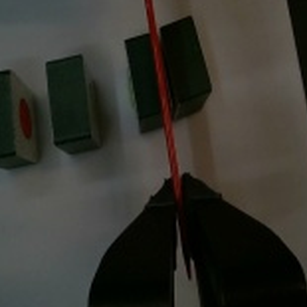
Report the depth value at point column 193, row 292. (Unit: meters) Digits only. 0.19
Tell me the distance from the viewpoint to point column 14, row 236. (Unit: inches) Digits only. 8
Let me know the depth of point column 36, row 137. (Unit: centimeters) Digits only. 19
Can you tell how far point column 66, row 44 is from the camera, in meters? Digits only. 0.20
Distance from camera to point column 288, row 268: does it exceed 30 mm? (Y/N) Y
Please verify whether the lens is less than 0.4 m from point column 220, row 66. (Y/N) Y
